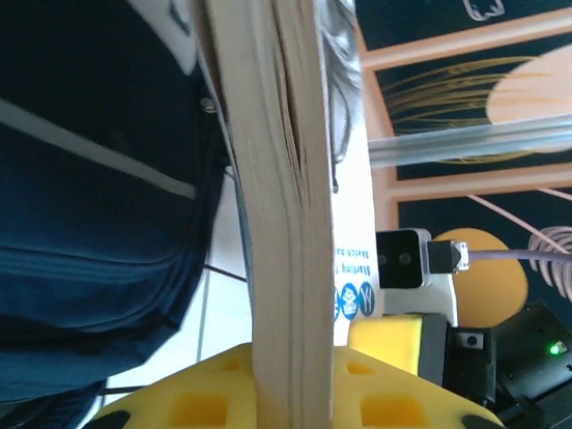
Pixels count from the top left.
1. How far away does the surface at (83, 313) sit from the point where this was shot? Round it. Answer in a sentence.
The estimated depth of the surface at (83, 313) from the camera is 20 cm.
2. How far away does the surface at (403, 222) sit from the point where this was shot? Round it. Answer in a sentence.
The estimated depth of the surface at (403, 222) from the camera is 78 cm.
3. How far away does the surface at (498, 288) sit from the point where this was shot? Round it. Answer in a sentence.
The estimated depth of the surface at (498, 288) from the camera is 68 cm.
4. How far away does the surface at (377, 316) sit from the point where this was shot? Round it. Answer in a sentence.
The estimated depth of the surface at (377, 316) from the camera is 22 cm.
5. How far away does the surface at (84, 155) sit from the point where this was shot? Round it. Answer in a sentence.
The estimated depth of the surface at (84, 155) from the camera is 20 cm.
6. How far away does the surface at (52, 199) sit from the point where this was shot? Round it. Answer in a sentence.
The estimated depth of the surface at (52, 199) from the camera is 18 cm.
